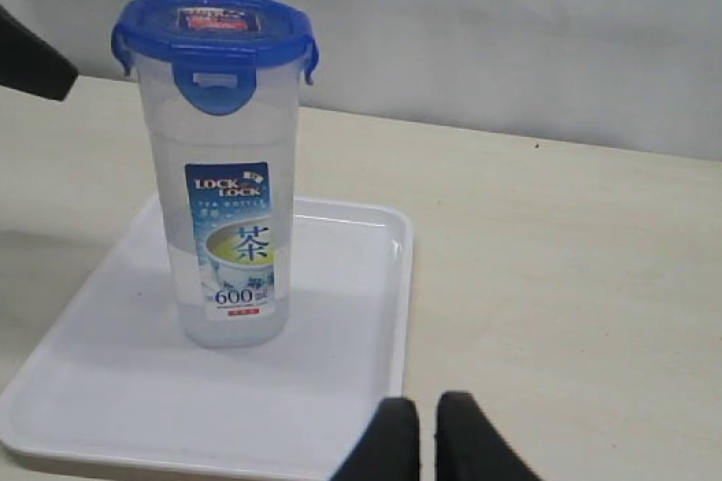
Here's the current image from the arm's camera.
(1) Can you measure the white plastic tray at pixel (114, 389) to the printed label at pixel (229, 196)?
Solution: 5.0 inches.
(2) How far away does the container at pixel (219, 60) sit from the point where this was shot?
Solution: 10.6 inches.
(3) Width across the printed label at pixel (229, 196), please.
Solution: 1.5 inches.
